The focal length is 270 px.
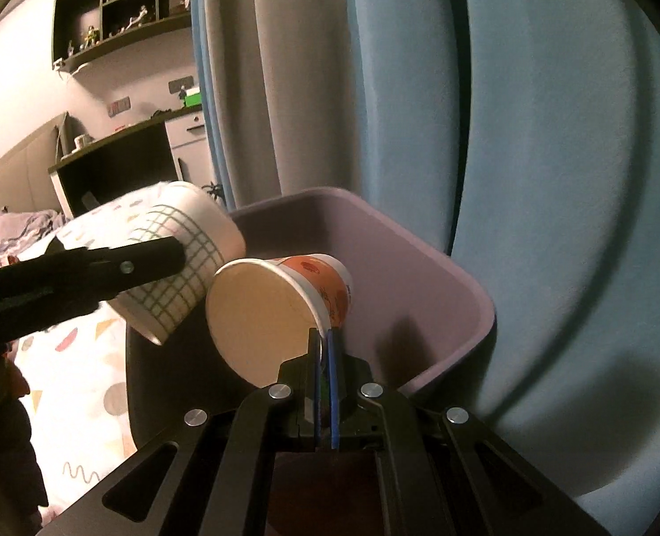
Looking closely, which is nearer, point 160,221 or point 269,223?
point 160,221

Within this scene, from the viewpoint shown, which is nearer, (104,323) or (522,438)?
(522,438)

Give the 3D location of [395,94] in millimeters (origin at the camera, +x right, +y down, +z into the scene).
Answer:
(51, -133, 176)

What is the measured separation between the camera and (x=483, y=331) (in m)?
0.149

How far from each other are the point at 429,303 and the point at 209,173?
139.7 cm

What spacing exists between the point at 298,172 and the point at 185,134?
3.841ft

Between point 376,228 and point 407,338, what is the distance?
111 millimetres

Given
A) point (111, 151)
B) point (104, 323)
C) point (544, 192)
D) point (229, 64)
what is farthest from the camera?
point (111, 151)

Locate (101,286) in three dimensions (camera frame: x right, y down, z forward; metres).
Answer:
(-0.082, 0.006, 0.073)

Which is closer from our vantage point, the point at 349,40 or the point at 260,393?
the point at 260,393

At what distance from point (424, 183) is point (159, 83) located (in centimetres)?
199.7

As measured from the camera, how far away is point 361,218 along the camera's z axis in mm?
274

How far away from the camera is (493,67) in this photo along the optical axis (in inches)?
3.86

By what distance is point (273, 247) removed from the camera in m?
0.312

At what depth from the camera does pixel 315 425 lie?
70mm

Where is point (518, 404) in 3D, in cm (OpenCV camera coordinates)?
(13.9, 9.8, 14.7)

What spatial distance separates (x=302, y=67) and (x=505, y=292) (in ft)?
0.968

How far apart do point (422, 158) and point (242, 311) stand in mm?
164

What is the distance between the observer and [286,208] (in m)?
0.299

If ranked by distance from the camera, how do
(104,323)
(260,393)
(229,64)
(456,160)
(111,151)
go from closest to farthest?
1. (260,393)
2. (456,160)
3. (104,323)
4. (229,64)
5. (111,151)

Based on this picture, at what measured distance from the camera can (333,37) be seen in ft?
0.725

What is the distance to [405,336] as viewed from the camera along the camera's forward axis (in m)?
0.261

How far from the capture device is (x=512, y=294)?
13.9cm
